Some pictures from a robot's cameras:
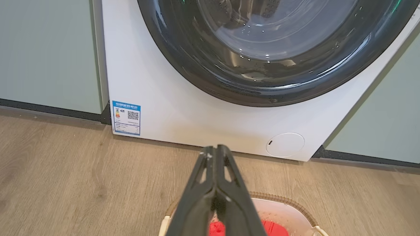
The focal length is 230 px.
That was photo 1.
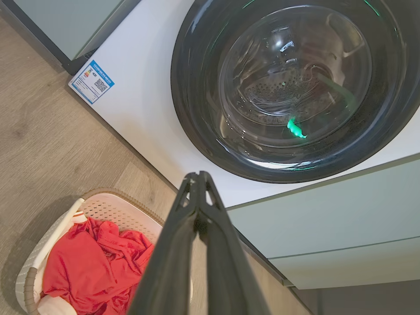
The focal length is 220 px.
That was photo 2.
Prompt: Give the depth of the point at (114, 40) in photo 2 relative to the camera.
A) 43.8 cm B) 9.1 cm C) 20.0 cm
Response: A) 43.8 cm

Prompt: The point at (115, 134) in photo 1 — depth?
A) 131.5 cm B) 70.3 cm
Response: B) 70.3 cm

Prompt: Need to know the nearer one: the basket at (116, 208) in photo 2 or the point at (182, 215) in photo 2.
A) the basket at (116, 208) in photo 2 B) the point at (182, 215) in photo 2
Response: B) the point at (182, 215) in photo 2

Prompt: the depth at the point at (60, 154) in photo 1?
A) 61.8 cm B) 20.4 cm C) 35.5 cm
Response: A) 61.8 cm

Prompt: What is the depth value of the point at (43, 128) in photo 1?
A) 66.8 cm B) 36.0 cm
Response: A) 66.8 cm

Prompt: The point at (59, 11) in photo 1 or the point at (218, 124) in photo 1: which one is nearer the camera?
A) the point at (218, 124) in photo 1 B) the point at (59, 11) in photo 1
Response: B) the point at (59, 11) in photo 1

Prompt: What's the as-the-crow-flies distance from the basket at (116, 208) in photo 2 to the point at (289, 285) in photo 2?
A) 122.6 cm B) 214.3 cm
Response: A) 122.6 cm

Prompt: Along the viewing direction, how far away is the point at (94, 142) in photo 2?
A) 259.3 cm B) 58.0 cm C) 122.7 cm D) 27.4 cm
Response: B) 58.0 cm

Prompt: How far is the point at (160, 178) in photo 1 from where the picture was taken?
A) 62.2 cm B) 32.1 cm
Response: A) 62.2 cm

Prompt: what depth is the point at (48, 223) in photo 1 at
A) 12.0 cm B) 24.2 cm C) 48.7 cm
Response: C) 48.7 cm

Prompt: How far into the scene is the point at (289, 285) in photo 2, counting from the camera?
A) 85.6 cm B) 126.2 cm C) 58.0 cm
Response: B) 126.2 cm

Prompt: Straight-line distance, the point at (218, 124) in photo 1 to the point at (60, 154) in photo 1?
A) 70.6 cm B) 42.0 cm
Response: B) 42.0 cm

